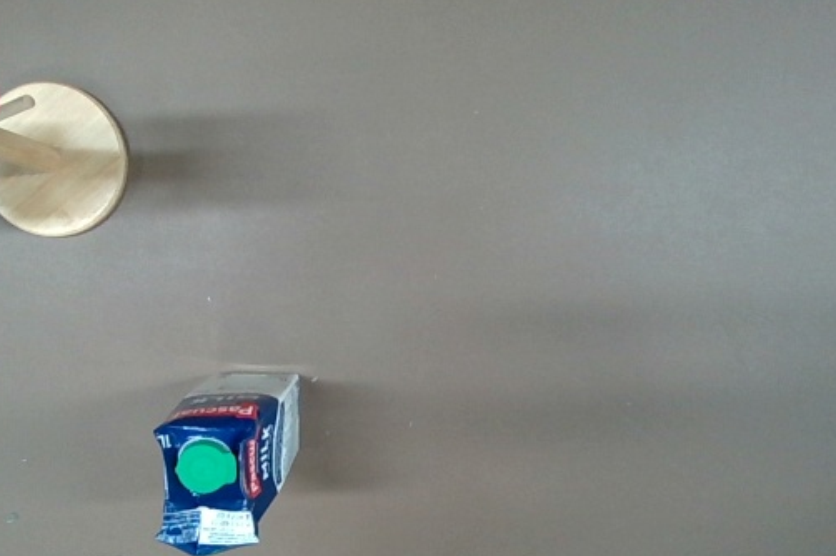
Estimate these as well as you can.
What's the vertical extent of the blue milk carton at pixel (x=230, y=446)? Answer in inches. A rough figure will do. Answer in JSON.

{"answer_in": 8}

